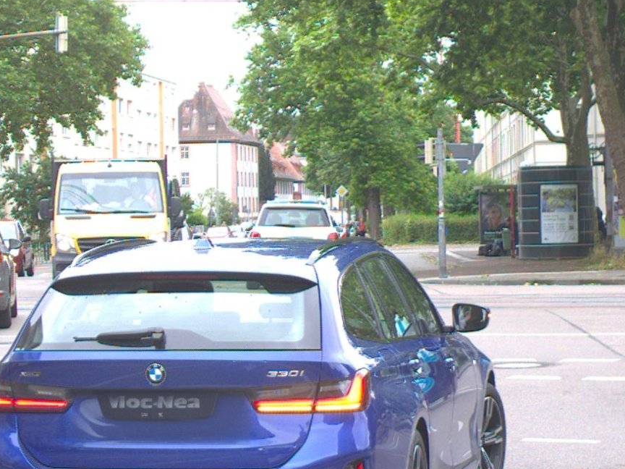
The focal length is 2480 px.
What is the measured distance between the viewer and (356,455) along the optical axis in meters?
9.49

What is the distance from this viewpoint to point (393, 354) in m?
9.67

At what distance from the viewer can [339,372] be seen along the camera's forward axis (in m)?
9.55

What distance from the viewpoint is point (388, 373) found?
9847 millimetres

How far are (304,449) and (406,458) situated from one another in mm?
479

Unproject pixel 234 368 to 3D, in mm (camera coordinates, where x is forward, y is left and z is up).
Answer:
(9442, 300, -505)

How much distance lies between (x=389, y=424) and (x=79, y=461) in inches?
47.8

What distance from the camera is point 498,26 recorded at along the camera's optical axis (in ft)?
248

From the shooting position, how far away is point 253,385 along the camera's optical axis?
9.48 m

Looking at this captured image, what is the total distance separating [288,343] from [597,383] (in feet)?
37.6

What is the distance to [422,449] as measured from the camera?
32.3ft

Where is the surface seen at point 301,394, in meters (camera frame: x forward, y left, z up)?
(9.44, 0.04, -0.61)

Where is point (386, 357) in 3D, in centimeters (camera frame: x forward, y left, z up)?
(994, -30, -49)

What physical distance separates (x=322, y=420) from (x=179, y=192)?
1336 inches

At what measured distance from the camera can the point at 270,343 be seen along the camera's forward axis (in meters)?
9.55

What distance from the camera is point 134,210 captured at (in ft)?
134
